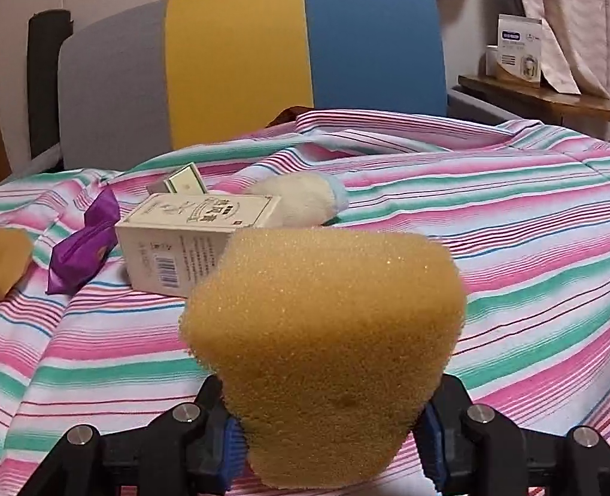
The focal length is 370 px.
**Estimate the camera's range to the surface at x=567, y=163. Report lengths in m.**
about 0.394 meters

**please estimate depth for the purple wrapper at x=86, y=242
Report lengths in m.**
about 0.239 meters

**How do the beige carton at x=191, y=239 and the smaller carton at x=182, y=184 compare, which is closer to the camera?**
the beige carton

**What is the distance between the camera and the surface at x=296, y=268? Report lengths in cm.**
about 7.4 centimeters

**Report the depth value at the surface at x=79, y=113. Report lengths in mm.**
about 860 millimeters

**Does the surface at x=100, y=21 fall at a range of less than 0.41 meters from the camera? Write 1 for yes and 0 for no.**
0

